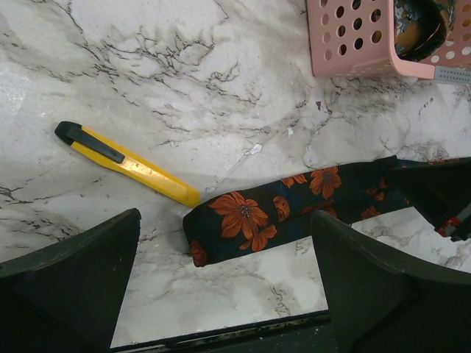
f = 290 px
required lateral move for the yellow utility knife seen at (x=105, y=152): Left
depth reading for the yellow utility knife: 17.2 cm
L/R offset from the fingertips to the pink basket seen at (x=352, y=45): 9.8 cm right
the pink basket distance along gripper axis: 14.8 cm
